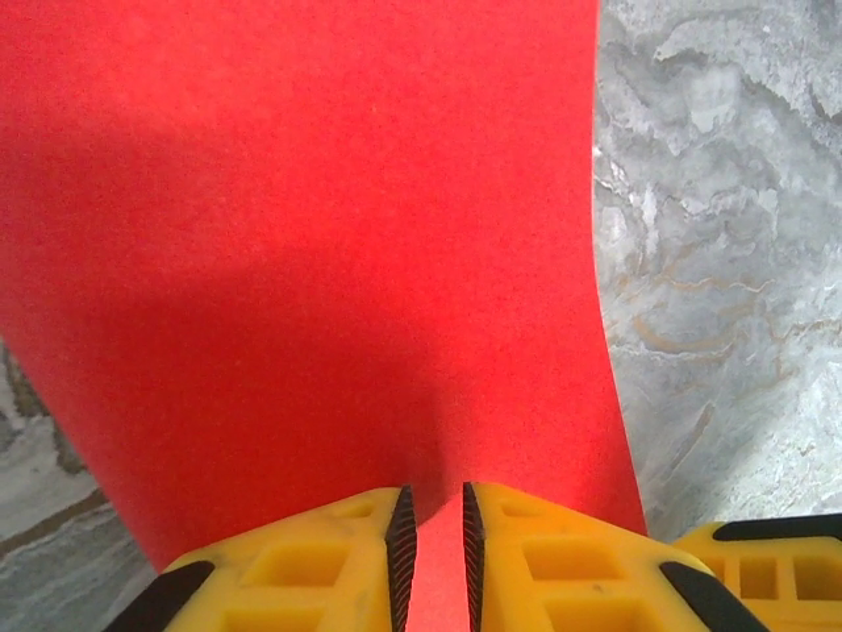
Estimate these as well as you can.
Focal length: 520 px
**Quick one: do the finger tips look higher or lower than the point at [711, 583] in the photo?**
Higher.

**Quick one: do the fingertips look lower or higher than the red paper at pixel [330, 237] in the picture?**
Lower.

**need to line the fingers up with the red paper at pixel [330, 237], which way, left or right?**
Left.

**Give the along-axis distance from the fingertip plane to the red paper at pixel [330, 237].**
0.006 m.

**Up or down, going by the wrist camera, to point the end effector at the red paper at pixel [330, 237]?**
Up.

